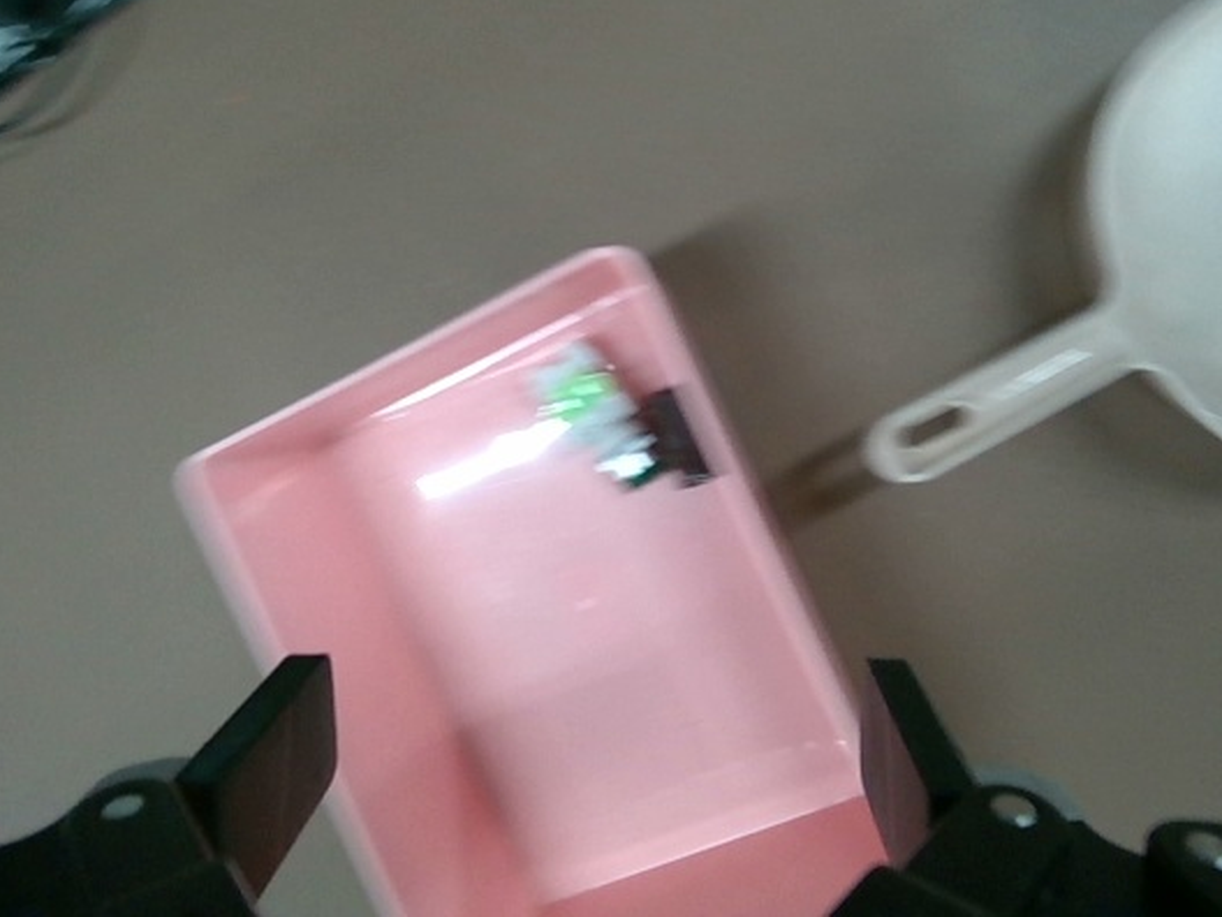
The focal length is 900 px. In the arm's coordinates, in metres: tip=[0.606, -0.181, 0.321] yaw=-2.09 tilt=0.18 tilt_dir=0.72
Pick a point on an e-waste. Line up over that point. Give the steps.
E-waste: pixel (614, 417)
Where the gripper would land: (732, 485)
Error right in the image ~ -0.061 m
Error up in the image ~ 0.030 m
Image right, in the arm's axes = (cos(yaw), sin(yaw)) = (cos(-2.09), sin(-2.09)) = (-0.496, -0.868)
Image up, in the arm's axes = (-sin(yaw), cos(yaw)) = (0.868, -0.496)
Move = error right * image right + error up * image up = -0.061 * (-0.496, -0.868) + 0.030 * (0.868, -0.496) = (0.056, 0.038) m
New position = tip + move = (0.606, -0.181) + (0.056, 0.038) = (0.662, -0.143) m
Distance to move = sqrt(0.056**2 + 0.038**2) = 0.068 m
Lined up before moving (within 0.02 m)? 0.068 >= 0.02, so no
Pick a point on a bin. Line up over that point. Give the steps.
Bin: pixel (605, 665)
Where the gripper would land: (732, 485)
Error right in the image ~ -0.078 m
Error up in the image ~ -0.110 m
Image right, in the arm's axes = (cos(yaw), sin(yaw)) = (cos(-2.09), sin(-2.09)) = (-0.496, -0.868)
Image up, in the arm's axes = (-sin(yaw), cos(yaw)) = (0.868, -0.496)
Move = error right * image right + error up * image up = -0.078 * (-0.496, -0.868) + (-0.110) * (0.868, -0.496) = (-0.057, 0.122) m
New position = tip + move = (0.606, -0.181) + (-0.057, 0.122) = (0.549, -0.059) m
Distance to move = sqrt((-0.057)**2 + 0.122**2) = 0.135 m
Lined up before moving (within 0.02 m)? 0.135 >= 0.02, so no
